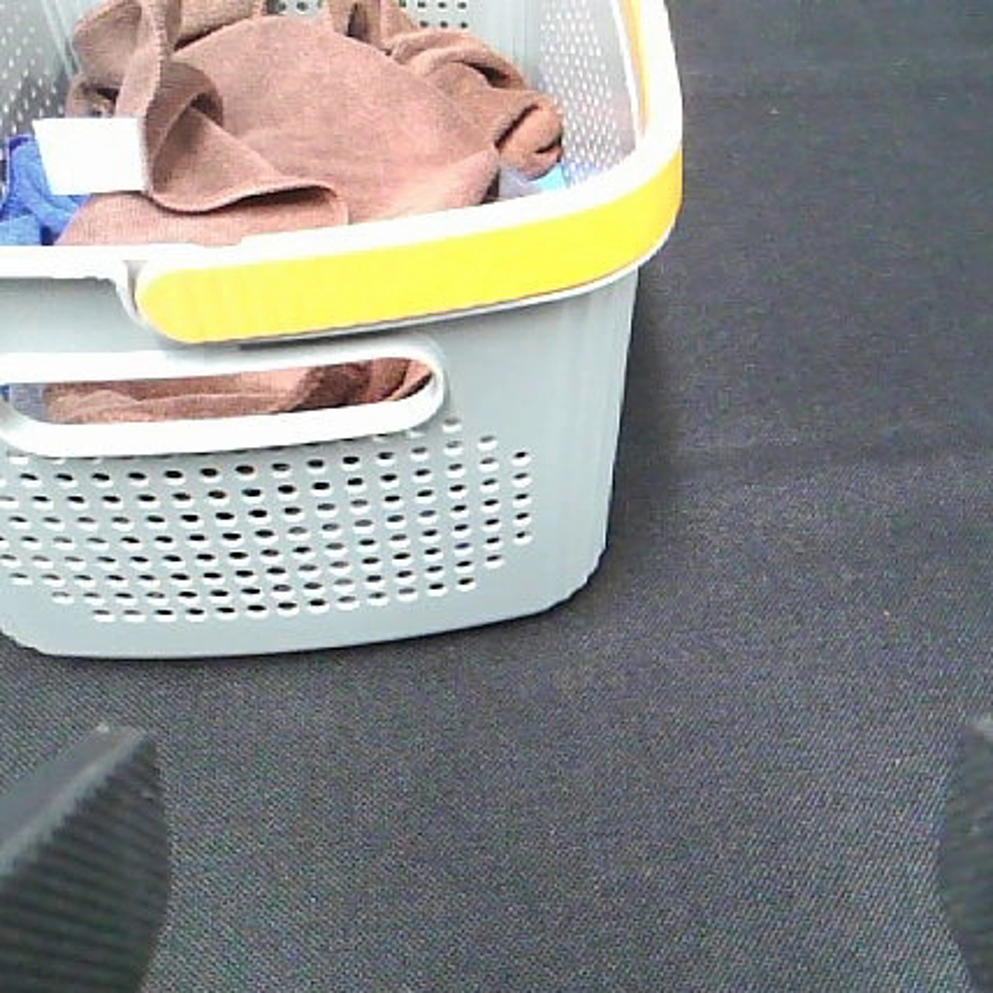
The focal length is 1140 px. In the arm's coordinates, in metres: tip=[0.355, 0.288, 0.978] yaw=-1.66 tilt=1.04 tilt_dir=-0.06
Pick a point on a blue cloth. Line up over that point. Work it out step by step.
Blue cloth: pixel (19, 196)
Where the gripper would land: below the picture
Error right in the picture ~ -0.222 m
Error up in the picture ~ 0.347 m
Picture right, in the arm's axes = (cos(yaw), sin(yaw)) = (cos(-1.66), sin(-1.66)) = (-0.089, -0.996)
Picture up, in the arm's axes = (-sin(yaw), cos(yaw)) = (0.996, -0.089)
Move = error right * picture right + error up * picture up = -0.222 * (-0.089, -0.996) + 0.347 * (0.996, -0.089) = (0.365, 0.190) m
Target = tip + move = (0.355, 0.288) + (0.365, 0.190) = (0.720, 0.478) m
Distance to move = sqrt(0.365**2 + 0.190**2) = 0.411 m
Lined up to begin with (within 0.02 m)? 0.411 >= 0.02, so no
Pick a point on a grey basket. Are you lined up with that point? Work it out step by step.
Grey basket: pixel (281, 534)
Where the gripper would land: below the picture
Error right in the picture ~ -0.087 m
Error up in the picture ~ 0.166 m
Picture right, in the arm's axes = (cos(yaw), sin(yaw)) = (cos(-1.66), sin(-1.66)) = (-0.089, -0.996)
Picture up, in the arm's axes = (-sin(yaw), cos(yaw)) = (0.996, -0.089)
Move = error right * picture right + error up * picture up = -0.087 * (-0.089, -0.996) + 0.166 * (0.996, -0.089) = (0.173, 0.072) m
Target = tip + move = (0.355, 0.288) + (0.173, 0.072) = (0.528, 0.360) m
Distance to move = sqrt(0.173**2 + 0.072**2) = 0.187 m
Lined up (within 0.02 m)? 0.187 >= 0.02, so no
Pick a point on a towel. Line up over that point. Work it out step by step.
Towel: pixel (281, 119)
Where the gripper would land: below the picture
Error right in the picture ~ -0.121 m
Error up in the picture ~ 0.395 m
Picture right, in the arm's axes = (cos(yaw), sin(yaw)) = (cos(-1.66), sin(-1.66)) = (-0.089, -0.996)
Picture up, in the arm's axes = (-sin(yaw), cos(yaw)) = (0.996, -0.089)
Move = error right * picture right + error up * picture up = -0.121 * (-0.089, -0.996) + 0.395 * (0.996, -0.089) = (0.404, 0.085) m
Target = tip + move = (0.355, 0.288) + (0.404, 0.085) = (0.759, 0.373) m
Distance to move = sqrt(0.404**2 + 0.085**2) = 0.413 m
Lined up to begin with (within 0.02 m)? 0.413 >= 0.02, so no
